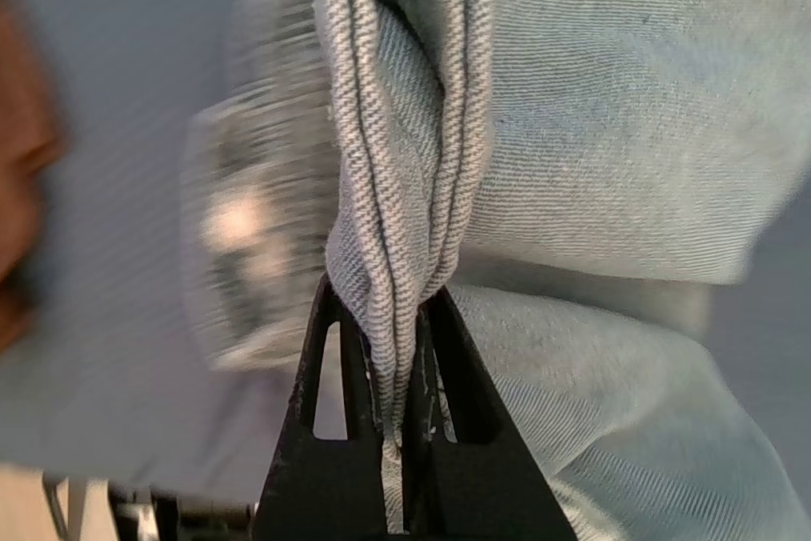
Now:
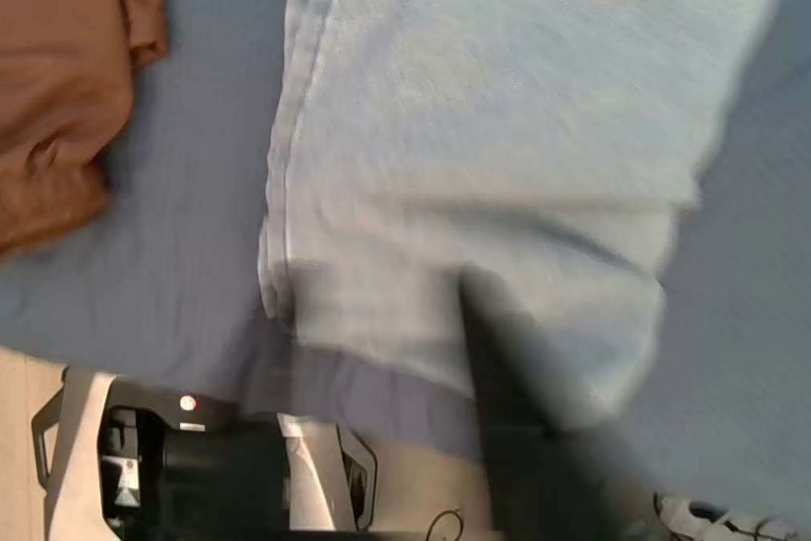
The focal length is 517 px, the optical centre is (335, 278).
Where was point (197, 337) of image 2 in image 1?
[158, 458]
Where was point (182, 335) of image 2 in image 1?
[142, 456]
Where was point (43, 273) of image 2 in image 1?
out of view
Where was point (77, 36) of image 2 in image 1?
out of view
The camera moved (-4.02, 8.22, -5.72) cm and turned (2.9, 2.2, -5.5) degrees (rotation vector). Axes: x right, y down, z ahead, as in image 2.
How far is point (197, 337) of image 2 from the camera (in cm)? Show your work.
Same point in image 1: (158, 458)
Lens distortion: small
Corrected for the turn = (158, 458) rotated by (-2.9, -2.2, 5.5) degrees = (114, 471)
Parallax in y = 471 − 337 = 134 px
Pixels from centre = 471 − 278 = 193 px
Depth = (focal length × move down − pixels from centre × move ahead) ÷ parallax = (517 × 8.22 − 193 × (-5.72)) ÷ 134 = (4249.74 − (-1103.96)) ÷ 134 = 5353.7 ÷ 134 = 40.0 cm
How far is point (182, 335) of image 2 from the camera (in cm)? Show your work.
Same point in image 1: (142, 456)
Lens distortion: small
Corrected for the turn = (142, 456) rotated by (-2.9, -2.2, 5.5) degrees = (97, 468)
Parallax in y = 468 − 335 = 133 px
Pixels from centre = 468 − 278 = 190 px
Depth = (focal length × move down − pixels from centre × move ahead) ÷ parallax = (517 × 8.22 − 190 × (-5.72)) ÷ 133 = (4249.74 − (-1086.8)) ÷ 133 = 5336.54 ÷ 133 = 40.1 cm
